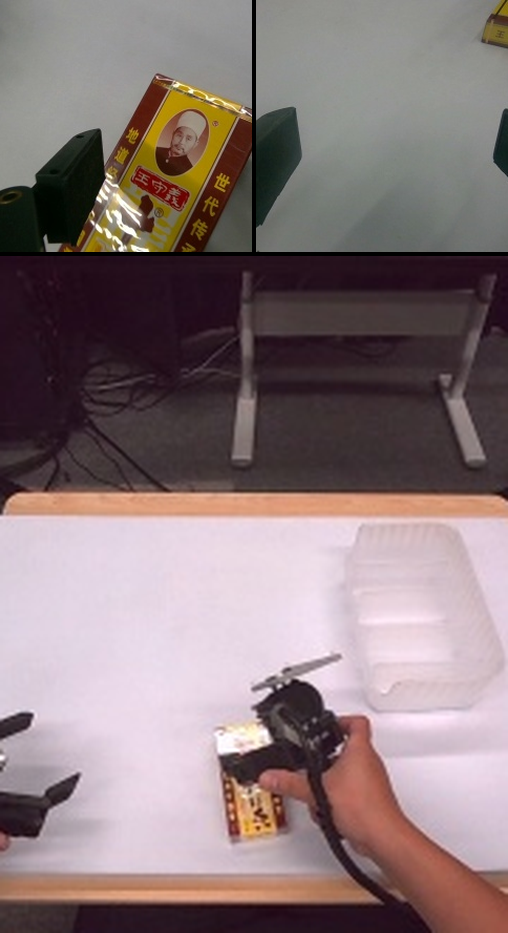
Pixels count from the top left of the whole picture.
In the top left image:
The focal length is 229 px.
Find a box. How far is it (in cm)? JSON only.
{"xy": [170, 199], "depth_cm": 9.9}
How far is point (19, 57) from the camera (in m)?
0.182
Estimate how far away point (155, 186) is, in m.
0.102
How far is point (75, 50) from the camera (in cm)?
16.9
